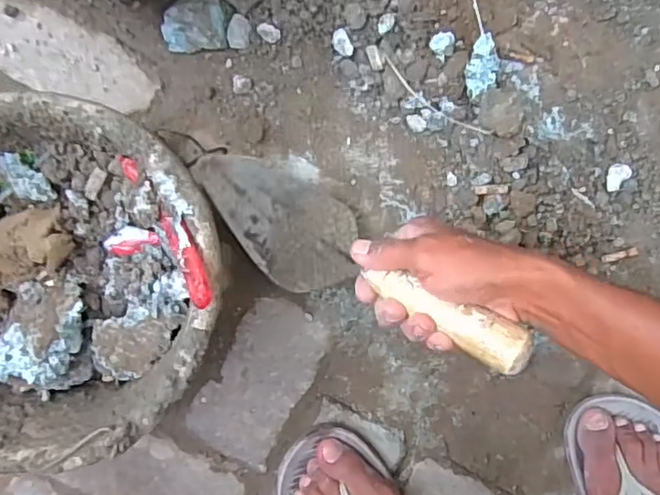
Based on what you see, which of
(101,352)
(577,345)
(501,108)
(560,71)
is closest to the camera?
(577,345)

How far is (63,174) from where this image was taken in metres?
0.41

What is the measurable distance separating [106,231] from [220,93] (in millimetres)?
181

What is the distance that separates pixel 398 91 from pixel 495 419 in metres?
0.33

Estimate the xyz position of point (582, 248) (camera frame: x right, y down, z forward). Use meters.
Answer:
(0.239, 0.001, 0.529)

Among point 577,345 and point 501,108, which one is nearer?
point 577,345

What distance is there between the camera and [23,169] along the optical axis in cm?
41.0

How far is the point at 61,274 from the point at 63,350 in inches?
2.22

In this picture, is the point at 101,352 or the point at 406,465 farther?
the point at 406,465

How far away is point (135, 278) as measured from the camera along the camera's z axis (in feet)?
1.36

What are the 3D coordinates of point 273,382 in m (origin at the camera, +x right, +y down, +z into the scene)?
(-0.053, 0.128, 0.541)

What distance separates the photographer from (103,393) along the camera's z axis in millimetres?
452

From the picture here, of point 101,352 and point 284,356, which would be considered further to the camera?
point 284,356

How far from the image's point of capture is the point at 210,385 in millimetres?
543

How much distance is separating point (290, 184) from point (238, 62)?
0.12m

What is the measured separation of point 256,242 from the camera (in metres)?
0.49

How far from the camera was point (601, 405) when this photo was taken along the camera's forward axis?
20.84 inches

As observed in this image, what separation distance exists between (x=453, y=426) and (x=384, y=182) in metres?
0.25

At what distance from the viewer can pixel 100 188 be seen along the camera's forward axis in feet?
1.34

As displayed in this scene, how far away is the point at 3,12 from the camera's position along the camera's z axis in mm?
522

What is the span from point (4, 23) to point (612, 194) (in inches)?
22.27

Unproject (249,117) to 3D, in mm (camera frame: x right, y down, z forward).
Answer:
(-72, -118, 530)

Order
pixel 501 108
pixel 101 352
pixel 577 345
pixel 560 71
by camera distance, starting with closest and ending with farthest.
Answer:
pixel 577 345
pixel 101 352
pixel 501 108
pixel 560 71
